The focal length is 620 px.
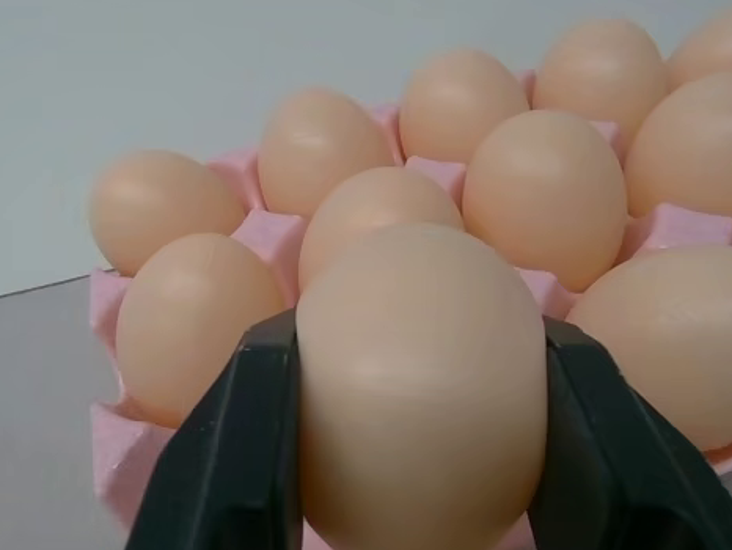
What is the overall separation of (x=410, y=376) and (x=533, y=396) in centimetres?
1.5

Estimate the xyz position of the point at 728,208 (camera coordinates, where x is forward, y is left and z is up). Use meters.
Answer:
(0.151, -0.087, 0.016)

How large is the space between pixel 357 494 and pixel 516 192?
9.7 cm

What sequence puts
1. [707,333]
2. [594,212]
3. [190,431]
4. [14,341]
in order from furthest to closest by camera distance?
[14,341]
[594,212]
[707,333]
[190,431]

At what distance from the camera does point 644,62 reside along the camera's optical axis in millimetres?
186

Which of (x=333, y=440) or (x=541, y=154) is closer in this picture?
(x=333, y=440)

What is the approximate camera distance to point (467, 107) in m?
0.181

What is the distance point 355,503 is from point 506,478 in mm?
18

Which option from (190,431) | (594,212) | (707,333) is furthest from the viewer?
(594,212)

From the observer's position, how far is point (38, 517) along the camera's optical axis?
0.144m

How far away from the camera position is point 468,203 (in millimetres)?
158

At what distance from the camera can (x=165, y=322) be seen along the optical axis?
133 millimetres

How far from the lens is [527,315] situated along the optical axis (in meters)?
0.081

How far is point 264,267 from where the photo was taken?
14.1 centimetres

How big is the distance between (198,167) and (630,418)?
13.8 cm

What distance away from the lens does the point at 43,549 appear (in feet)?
0.455

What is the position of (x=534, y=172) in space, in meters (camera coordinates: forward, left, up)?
(0.149, -0.040, 0.024)

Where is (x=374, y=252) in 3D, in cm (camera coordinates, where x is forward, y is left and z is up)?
(8.7, -0.1, 0.3)

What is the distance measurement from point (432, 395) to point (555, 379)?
0.055 ft

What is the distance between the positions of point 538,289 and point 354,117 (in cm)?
7.8

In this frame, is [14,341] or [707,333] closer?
[707,333]

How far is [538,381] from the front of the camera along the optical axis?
2.97 inches
